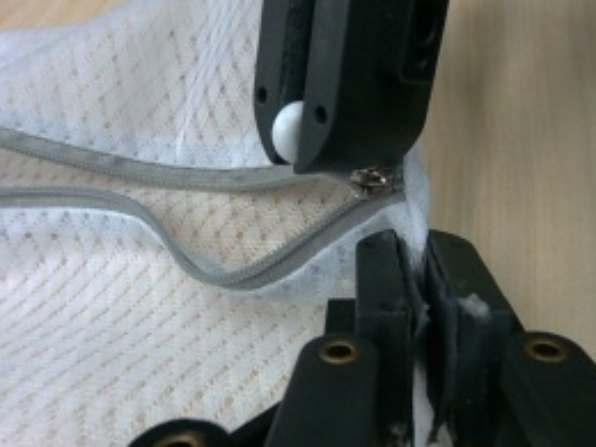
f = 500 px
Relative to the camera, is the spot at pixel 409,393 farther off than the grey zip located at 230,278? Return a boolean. False
